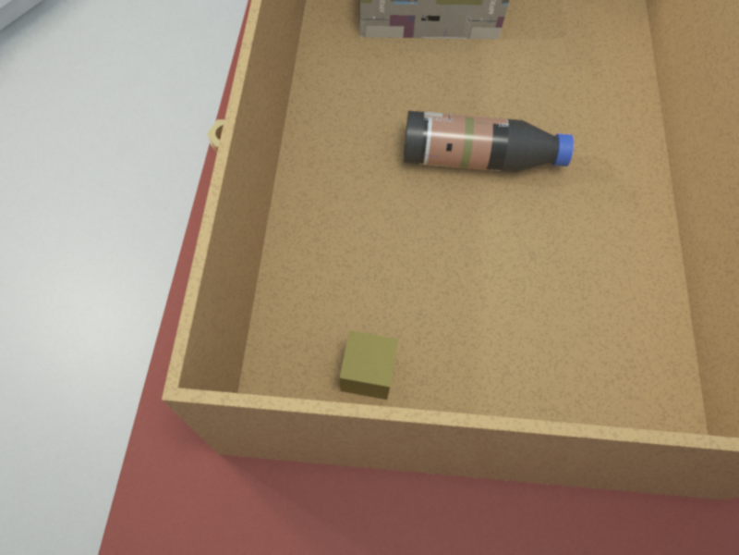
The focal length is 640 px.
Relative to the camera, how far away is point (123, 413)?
127.0 cm

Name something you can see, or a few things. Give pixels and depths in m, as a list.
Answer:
- bottle (482,142): 0.586 m
- cube (368,364): 0.498 m

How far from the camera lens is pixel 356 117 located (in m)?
0.650

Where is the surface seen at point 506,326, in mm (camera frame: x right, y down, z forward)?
(119, 43, 557)

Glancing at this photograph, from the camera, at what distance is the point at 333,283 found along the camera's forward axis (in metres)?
0.570

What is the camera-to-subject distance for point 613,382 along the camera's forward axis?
538mm

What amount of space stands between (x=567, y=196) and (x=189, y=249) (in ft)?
1.181

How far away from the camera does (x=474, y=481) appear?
0.504 metres

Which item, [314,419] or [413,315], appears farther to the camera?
[413,315]

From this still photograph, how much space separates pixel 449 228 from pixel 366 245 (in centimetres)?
8.0

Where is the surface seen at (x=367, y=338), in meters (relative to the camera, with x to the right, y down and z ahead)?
(-0.002, 0.048, 0.507)

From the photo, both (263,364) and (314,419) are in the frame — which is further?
(263,364)

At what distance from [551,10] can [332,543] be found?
602 mm

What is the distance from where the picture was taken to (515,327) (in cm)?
55.7

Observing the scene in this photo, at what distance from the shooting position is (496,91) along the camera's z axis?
67.0 centimetres

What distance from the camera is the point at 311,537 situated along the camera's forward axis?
0.483 metres

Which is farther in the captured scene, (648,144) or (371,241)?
(648,144)

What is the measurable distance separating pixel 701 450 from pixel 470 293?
0.247m
